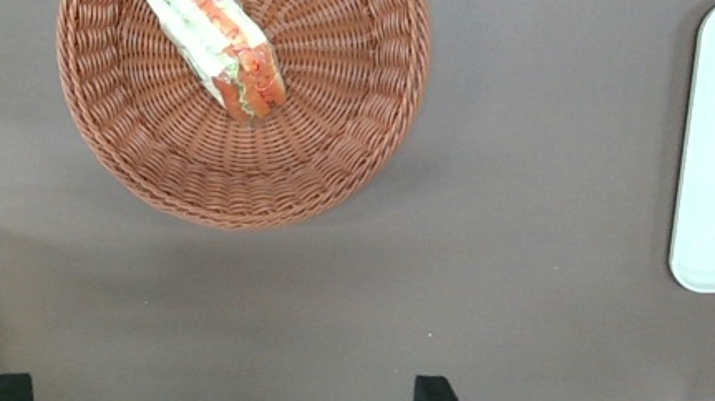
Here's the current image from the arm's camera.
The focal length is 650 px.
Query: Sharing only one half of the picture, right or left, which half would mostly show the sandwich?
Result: left
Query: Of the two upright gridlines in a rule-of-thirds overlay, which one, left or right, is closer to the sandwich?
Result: left
